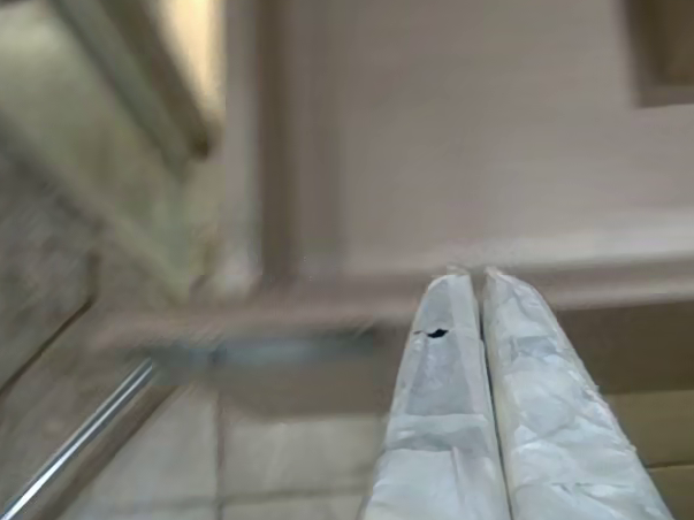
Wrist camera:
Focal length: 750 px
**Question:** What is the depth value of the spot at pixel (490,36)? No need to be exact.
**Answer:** The depth is 495 mm.

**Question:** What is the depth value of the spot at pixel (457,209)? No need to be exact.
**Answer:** The depth is 463 mm.

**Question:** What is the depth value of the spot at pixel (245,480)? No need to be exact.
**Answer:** The depth is 644 mm.

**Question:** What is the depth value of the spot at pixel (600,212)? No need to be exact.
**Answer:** The depth is 455 mm.

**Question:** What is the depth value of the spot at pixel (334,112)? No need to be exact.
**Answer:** The depth is 489 mm.

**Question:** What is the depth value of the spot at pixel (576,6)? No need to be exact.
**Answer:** The depth is 496 mm.

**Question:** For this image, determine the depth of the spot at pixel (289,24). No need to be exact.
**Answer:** 511 mm, roughly.

